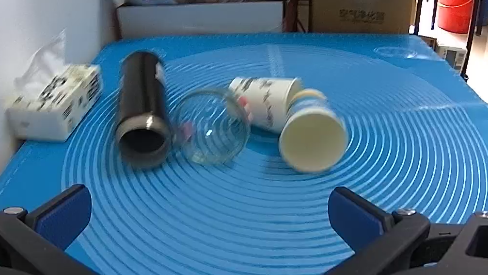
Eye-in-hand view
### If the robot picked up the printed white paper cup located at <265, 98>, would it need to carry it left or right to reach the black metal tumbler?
left

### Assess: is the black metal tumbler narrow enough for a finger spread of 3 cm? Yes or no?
no

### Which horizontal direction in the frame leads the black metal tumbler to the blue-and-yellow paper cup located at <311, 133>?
right

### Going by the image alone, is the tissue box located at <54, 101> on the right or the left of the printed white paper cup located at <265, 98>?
left

